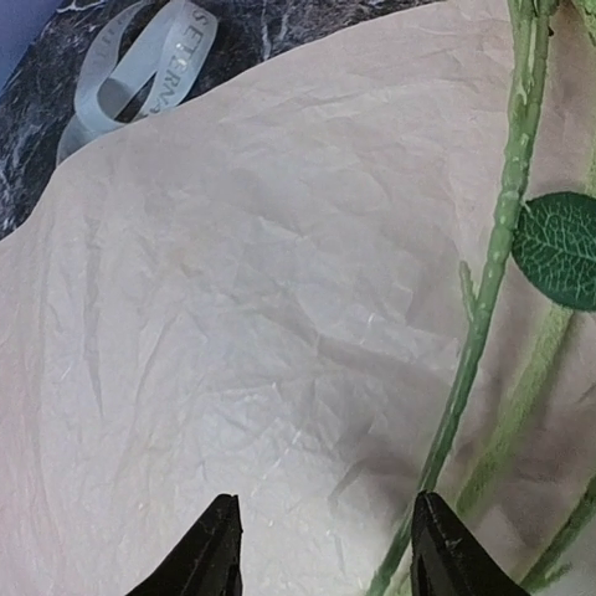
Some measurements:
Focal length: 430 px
<question>Must the end effector translate rightward to align with the leaves? Answer in JSON.</question>
<answer>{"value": true}</answer>
<question>Can you tell me the distance from the gripper's fingers to the opened kraft paper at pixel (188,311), in centimetres? Answer in JSON.</question>
<answer>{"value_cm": 9.6}</answer>
<question>What's the forward offset of the leaves from the fingertips along the tool axis, in centimetres? Answer in JSON.</question>
<answer>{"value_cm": 2.9}</answer>
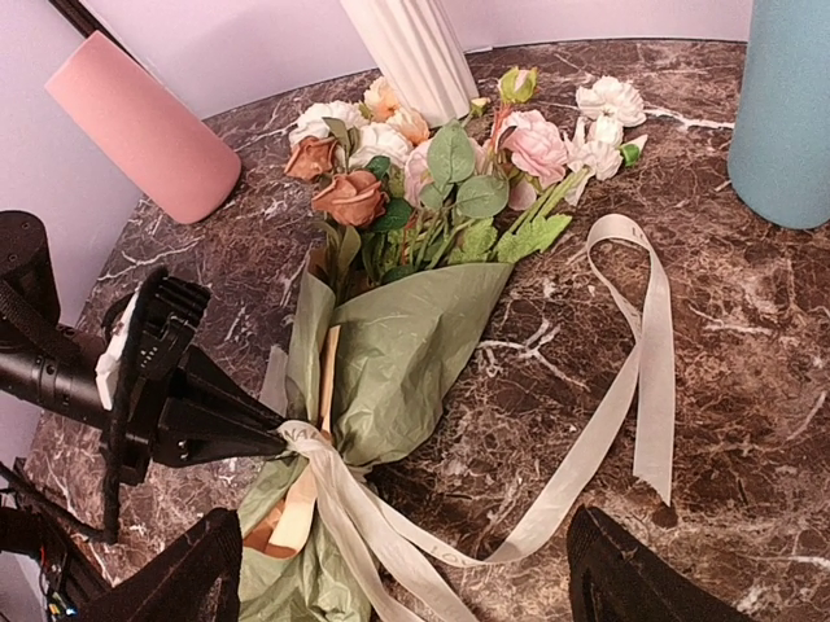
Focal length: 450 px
<question>Must the end effector translate rightward to align with the flowers at pixel (391,170)? Answer in JSON.</question>
<answer>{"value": false}</answer>
<question>What's the forward offset of the flowers at pixel (391,170) from the fingertips along the tool axis, in centimetres? Answer in JSON.</question>
<answer>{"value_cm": 29.8}</answer>
